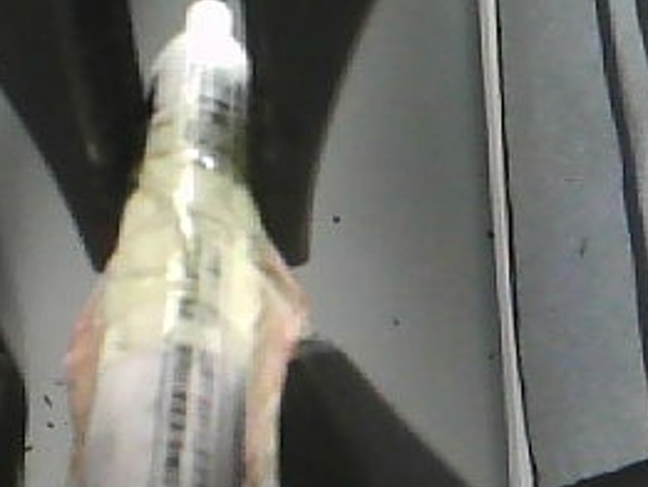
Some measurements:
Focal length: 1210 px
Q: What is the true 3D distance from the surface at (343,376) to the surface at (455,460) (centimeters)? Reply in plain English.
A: About 102.8 centimetres, straight-line.
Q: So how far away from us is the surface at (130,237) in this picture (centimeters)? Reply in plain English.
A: Somewhere near 12.7 centimetres.
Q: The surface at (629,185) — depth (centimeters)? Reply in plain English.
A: 54.9 centimetres from the camera.
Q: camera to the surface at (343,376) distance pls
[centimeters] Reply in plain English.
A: Depth: 10.9 centimetres.
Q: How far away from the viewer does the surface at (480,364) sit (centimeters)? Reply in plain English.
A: That's 114.1 centimetres.
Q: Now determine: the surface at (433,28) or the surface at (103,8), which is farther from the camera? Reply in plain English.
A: Probably the surface at (433,28).
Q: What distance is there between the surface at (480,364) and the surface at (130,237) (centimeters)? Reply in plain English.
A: Somewhere around 103.1 centimetres.
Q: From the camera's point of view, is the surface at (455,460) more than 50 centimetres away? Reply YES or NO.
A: YES
